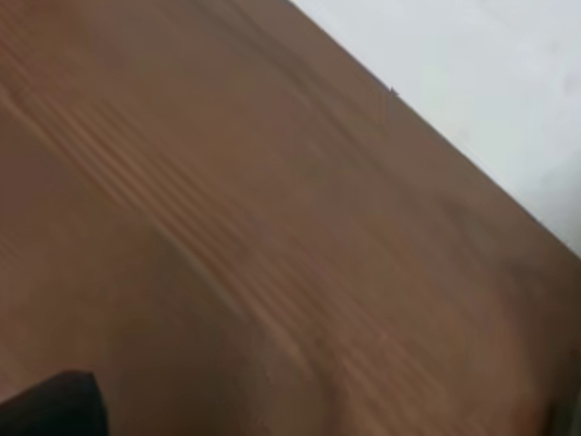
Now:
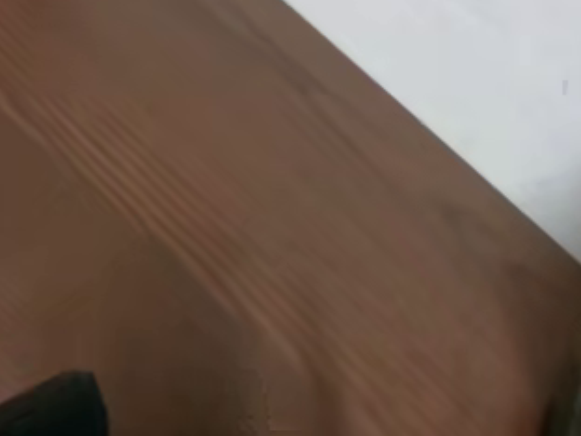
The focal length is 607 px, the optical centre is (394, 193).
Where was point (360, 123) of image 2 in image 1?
[362, 121]
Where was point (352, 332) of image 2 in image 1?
[355, 329]
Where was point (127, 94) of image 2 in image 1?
[129, 90]
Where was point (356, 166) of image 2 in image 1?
[359, 163]
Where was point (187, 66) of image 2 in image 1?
[189, 62]
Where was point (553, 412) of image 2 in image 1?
[556, 410]
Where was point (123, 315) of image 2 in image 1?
[126, 312]
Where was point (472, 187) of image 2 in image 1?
[474, 184]
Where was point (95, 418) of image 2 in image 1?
on the gripper
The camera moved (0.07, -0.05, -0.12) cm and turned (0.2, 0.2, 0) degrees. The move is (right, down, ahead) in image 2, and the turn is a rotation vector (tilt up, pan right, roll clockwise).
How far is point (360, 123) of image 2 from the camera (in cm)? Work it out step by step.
In image 1: (362, 121)
Lens distortion: small
With the camera's turn undone = (362, 121) rotated by (-0.2, -0.2, 0) degrees = (360, 123)
Parallax in x = 360 - 360 = 0 px, too small to triangulate
Depth ≈ 59.5 cm
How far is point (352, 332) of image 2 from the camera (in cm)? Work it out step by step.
In image 1: (355, 329)
Lens distortion: small
With the camera's turn undone = (355, 329) rotated by (-0.2, -0.2, 0) degrees = (353, 331)
Parallax in x = 353 - 352 = 1 px, too small to triangulate
Depth ≈ 41.8 cm
